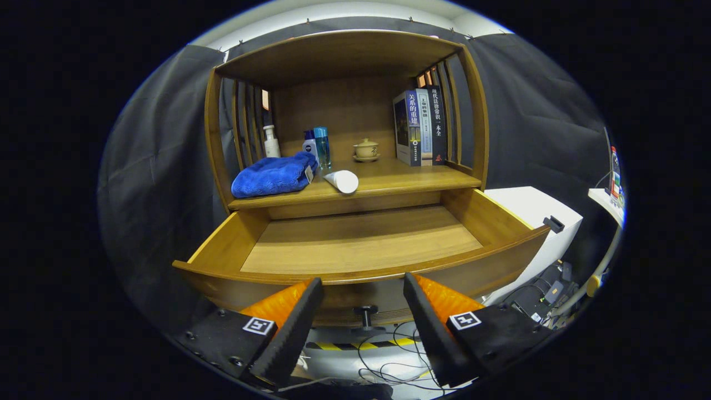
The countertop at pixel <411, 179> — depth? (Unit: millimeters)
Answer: The countertop at pixel <411, 179> sits about 357 millimeters away.
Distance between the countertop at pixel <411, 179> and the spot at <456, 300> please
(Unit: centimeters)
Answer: Roughly 30.3 centimeters.
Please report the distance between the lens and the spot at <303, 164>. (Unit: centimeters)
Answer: Roughly 36.6 centimeters.
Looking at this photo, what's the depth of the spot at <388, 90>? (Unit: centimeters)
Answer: Close to 50.9 centimeters.
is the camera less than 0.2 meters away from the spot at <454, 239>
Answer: no
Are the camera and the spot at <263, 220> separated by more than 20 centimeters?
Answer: yes
